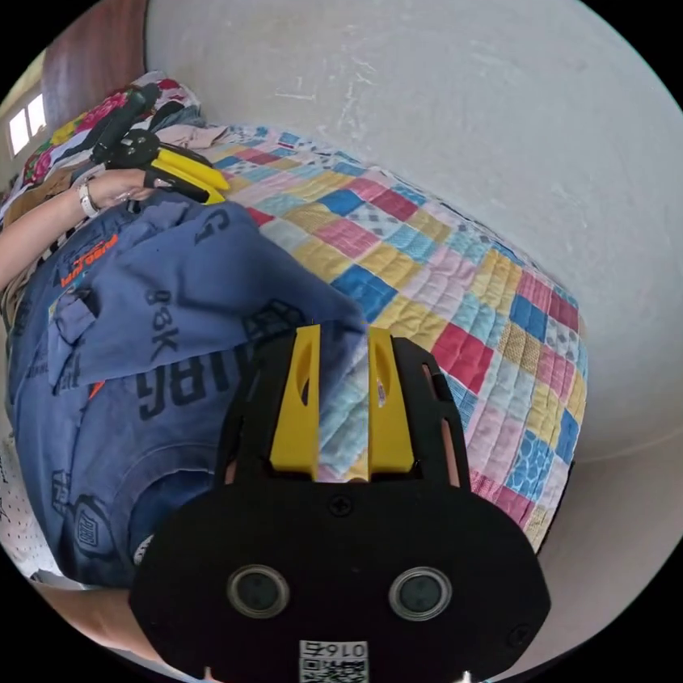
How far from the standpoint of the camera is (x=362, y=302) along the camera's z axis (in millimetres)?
273

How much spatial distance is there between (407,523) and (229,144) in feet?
2.943

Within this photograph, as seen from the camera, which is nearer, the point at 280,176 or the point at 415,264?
the point at 415,264

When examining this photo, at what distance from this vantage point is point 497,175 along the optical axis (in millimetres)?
299

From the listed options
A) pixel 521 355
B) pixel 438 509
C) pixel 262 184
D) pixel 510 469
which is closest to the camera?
pixel 438 509

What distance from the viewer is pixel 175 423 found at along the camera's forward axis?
174 millimetres

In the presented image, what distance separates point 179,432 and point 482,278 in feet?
1.459

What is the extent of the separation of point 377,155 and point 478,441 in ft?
1.923

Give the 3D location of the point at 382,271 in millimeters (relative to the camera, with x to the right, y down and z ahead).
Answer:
(57, -97, 301)

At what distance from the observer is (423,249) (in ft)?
1.087

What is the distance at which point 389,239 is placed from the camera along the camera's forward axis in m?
0.331

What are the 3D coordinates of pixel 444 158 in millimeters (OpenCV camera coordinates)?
(212, -368, 339)

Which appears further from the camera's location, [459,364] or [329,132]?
[329,132]

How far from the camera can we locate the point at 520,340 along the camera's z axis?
267 millimetres

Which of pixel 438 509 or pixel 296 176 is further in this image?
pixel 296 176

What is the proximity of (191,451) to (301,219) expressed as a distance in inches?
13.52

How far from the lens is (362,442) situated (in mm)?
195

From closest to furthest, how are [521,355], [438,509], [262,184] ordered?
[438,509], [521,355], [262,184]

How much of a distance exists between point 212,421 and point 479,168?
57.7 cm

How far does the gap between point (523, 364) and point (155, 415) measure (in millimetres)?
437

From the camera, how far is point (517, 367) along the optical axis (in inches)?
9.68

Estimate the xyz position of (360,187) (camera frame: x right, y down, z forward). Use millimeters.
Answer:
(37, -301, 382)

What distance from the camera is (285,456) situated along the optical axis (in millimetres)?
62
